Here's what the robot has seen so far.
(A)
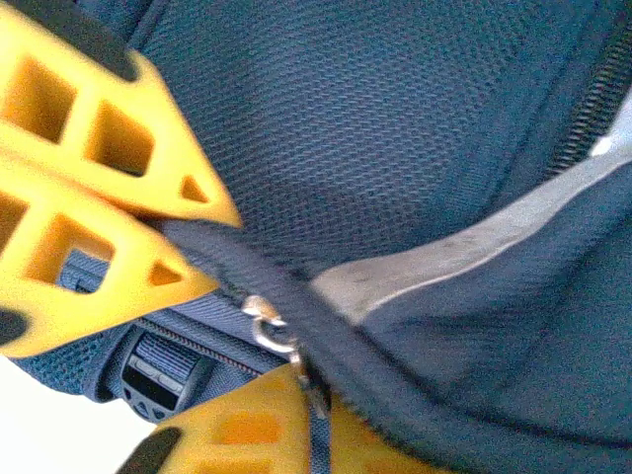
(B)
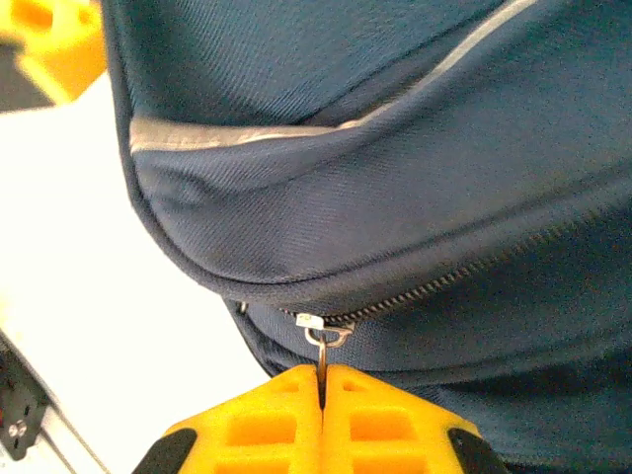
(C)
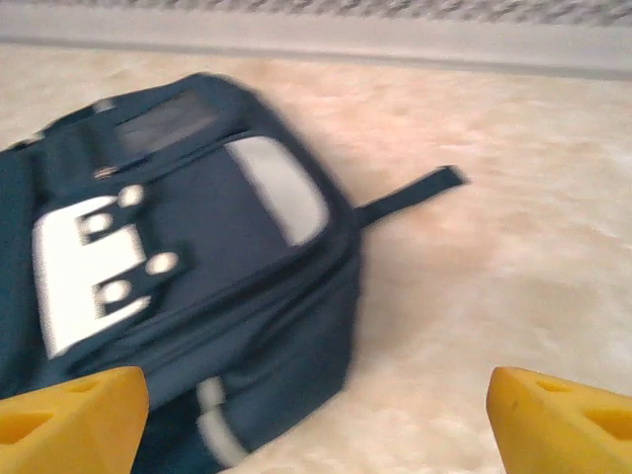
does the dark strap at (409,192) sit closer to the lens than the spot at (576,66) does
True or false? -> True.
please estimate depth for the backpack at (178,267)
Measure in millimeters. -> The backpack at (178,267) is at a depth of 236 millimeters.
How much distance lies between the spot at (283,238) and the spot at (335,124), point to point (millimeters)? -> In the real scene, the spot at (283,238) and the spot at (335,124) are separated by 225 millimeters, point to point.
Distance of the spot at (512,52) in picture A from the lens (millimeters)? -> The estimated depth of the spot at (512,52) in picture A from the camera is 95 millimeters.
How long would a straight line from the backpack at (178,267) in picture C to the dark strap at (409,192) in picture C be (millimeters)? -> The backpack at (178,267) in picture C and the dark strap at (409,192) in picture C are 225 millimeters apart.
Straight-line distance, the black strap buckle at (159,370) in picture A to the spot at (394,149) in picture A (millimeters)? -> distance from the black strap buckle at (159,370) in picture A to the spot at (394,149) in picture A is roughly 112 millimeters
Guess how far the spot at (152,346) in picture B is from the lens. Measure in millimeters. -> Relative to the camera, the spot at (152,346) in picture B sits at a depth of 278 millimeters.
